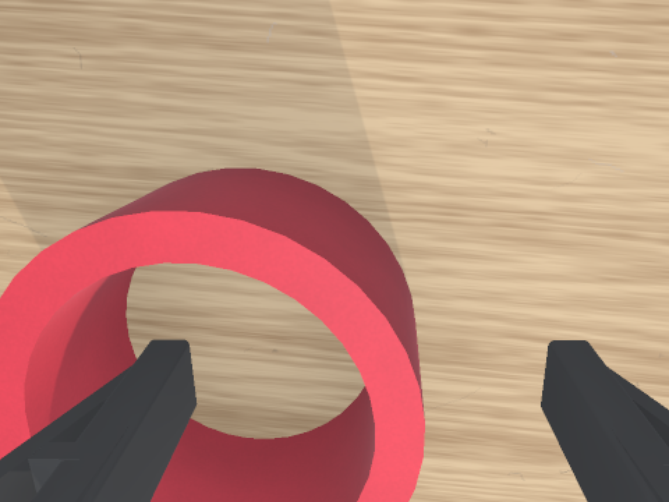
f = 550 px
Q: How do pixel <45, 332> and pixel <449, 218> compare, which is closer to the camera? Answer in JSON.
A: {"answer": "pixel <45, 332>"}
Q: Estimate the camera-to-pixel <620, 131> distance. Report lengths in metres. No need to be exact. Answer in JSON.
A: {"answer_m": 0.14}
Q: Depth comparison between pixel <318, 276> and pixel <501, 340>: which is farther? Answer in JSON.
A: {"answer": "pixel <501, 340>"}
